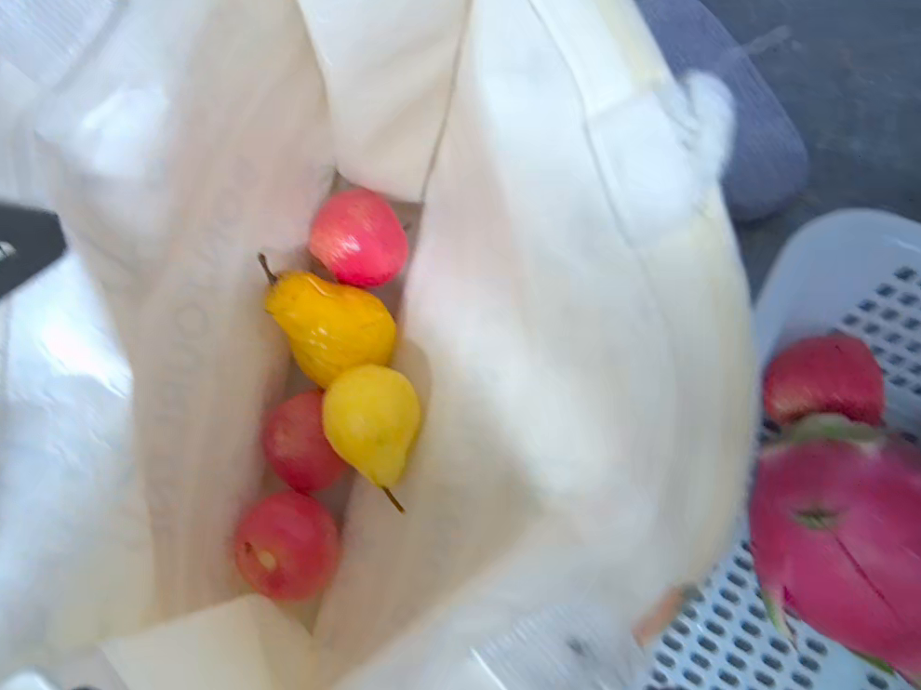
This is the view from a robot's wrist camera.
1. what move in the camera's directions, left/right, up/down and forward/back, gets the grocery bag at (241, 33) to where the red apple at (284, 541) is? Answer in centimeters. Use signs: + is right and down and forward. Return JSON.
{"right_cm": 0.5, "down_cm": 22.5, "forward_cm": 9.5}
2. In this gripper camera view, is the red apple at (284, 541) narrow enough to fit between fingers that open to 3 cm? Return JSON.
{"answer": false}
